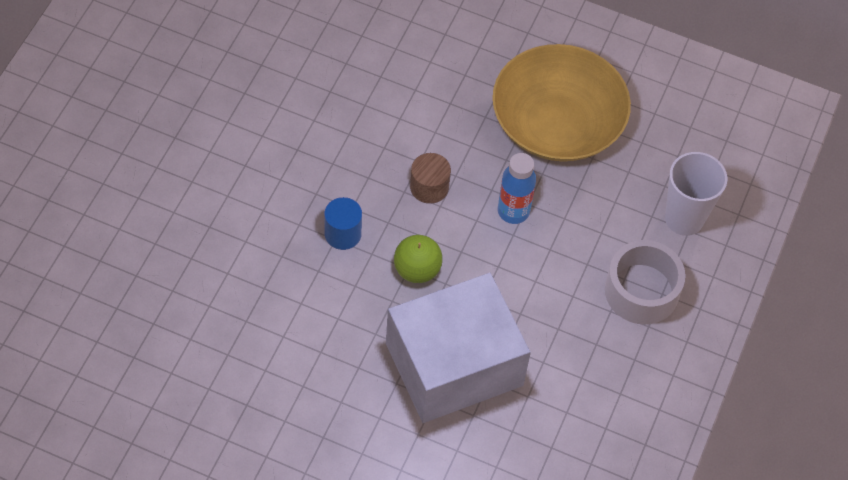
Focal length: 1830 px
- real distance the spot at (638, 4) to the bowl near (561, 102): 1.3 metres.
- the cup near (693, 191) depth (from camera): 2.3 metres.
- the spot at (638, 4) camera range: 3.7 metres.
- direct distance the cup near (693, 191)–the cylinder near (430, 178): 0.3 metres.
- the spot at (557, 160) distance from the spot at (174, 260): 0.5 metres.
- viewer distance to the spot at (174, 260): 2.3 metres.
